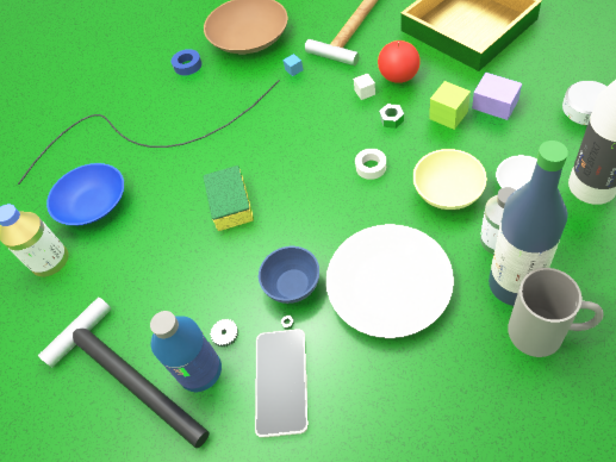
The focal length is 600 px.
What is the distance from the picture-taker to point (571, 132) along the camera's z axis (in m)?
1.01

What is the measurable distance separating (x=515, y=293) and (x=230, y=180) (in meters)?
0.48

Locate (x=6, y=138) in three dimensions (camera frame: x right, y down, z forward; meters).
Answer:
(-0.572, -0.178, 1.189)

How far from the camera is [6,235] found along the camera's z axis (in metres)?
0.92

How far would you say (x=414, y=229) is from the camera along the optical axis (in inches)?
36.36

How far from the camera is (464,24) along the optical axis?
119.9cm

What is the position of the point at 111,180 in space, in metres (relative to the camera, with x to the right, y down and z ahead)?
(-0.341, -0.090, 1.078)

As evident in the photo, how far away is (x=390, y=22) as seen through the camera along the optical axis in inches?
48.69

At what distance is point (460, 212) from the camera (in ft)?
3.14

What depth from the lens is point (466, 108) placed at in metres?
1.05

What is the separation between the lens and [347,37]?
1199 millimetres

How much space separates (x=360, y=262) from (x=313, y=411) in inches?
9.04

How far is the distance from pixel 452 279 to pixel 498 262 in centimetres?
8.6

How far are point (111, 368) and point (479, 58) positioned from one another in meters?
0.82

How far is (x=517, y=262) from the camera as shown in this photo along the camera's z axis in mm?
762

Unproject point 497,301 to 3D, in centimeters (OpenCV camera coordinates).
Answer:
(27.6, 10.3, 86.5)
